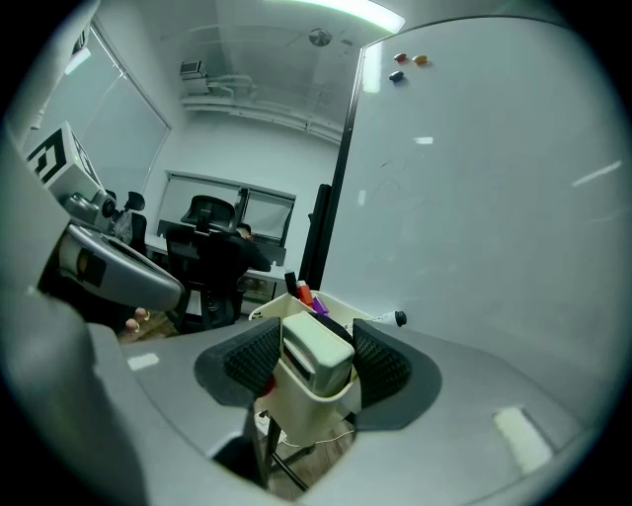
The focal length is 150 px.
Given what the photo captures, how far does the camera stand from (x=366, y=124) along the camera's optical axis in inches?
7.92

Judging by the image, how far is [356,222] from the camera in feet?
0.618

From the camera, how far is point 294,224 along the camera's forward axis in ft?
6.742

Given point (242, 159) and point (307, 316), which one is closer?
point (307, 316)

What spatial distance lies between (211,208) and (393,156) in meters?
0.900

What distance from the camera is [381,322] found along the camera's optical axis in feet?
0.415

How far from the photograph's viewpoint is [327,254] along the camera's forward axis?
0.708 feet

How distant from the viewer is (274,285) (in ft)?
7.240

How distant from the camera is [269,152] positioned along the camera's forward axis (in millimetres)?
1871

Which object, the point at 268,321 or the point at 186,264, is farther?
the point at 186,264

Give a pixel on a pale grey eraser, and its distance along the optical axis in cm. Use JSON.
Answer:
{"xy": [316, 358], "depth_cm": 6.9}

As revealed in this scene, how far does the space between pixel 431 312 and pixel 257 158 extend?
238.8 centimetres

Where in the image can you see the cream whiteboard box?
(305, 412)

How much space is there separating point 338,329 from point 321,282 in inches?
4.86

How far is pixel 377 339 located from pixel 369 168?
0.204 m

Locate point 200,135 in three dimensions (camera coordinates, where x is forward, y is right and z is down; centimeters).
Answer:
(158.8, -176.5, -171.4)

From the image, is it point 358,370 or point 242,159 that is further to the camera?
point 242,159

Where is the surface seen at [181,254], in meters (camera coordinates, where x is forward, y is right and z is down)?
(0.715, -0.820, 0.034)

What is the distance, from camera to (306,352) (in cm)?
7.7
